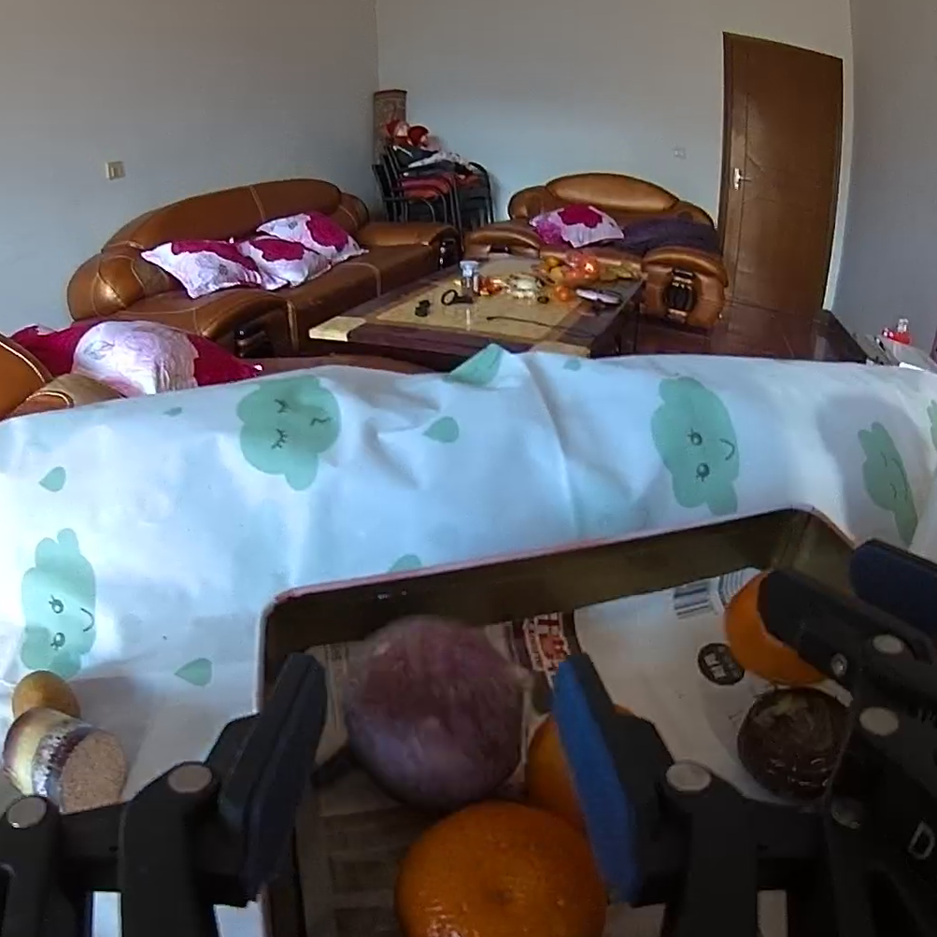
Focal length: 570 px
To get the purple fruit located at (x=435, y=704) onto the orange located at (x=498, y=887), is the required image direction down or up? Answer: Down.
I'm curious, is the purple fruit located at (x=435, y=704) wider than 8 cm? Yes or no? Answer: No.
